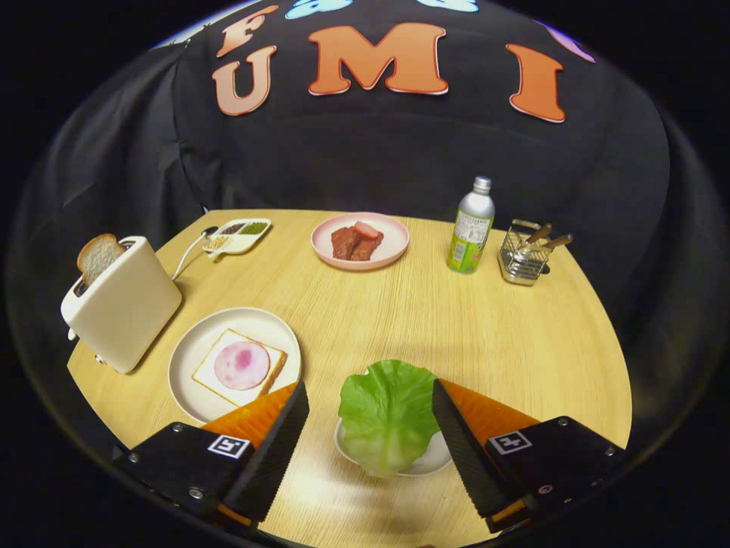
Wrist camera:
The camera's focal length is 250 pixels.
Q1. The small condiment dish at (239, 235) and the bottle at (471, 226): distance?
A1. Roughly 0.518 m.

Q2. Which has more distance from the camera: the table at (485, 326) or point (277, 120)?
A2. Point (277, 120).

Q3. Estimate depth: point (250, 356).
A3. Roughly 0.279 m.

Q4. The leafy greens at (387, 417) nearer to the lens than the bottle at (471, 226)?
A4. Yes.

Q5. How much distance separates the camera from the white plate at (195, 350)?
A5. Roughly 0.294 m.

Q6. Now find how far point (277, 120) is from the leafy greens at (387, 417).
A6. Roughly 0.841 m.

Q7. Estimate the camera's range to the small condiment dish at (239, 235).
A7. Roughly 0.559 m.

